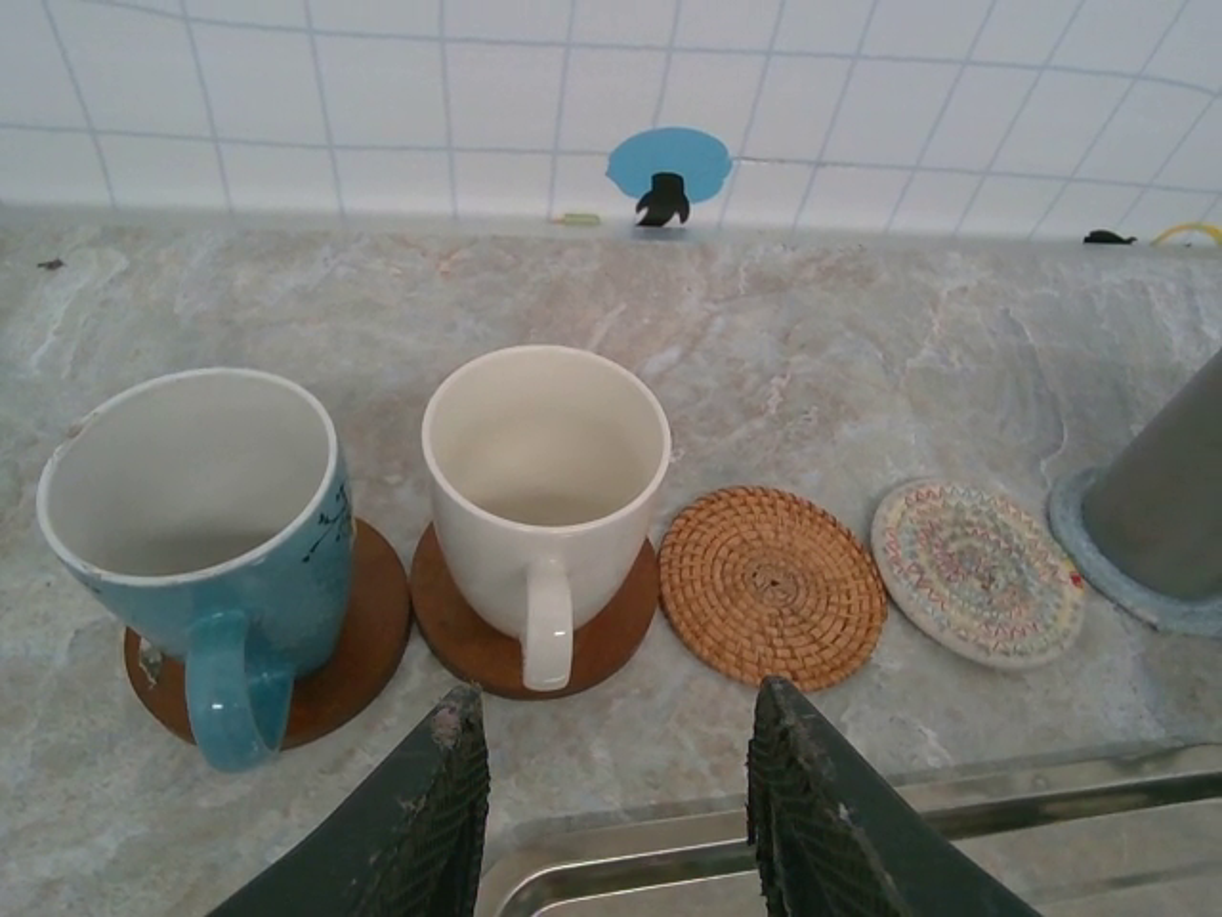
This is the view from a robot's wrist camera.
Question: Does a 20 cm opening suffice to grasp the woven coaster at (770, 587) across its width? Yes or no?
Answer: yes

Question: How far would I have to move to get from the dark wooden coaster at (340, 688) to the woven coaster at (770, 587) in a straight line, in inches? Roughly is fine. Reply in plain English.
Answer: The estimated distance from the woven coaster at (770, 587) to the dark wooden coaster at (340, 688) is 7 in.

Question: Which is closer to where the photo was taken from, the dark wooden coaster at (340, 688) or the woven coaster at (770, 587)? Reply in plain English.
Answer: In this photo, of the dark wooden coaster at (340, 688) and the woven coaster at (770, 587), the one closer to the camera is the dark wooden coaster.

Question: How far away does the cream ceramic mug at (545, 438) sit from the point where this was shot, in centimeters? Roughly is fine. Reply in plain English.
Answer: The cream ceramic mug at (545, 438) lies at roughly 29 cm from the camera.

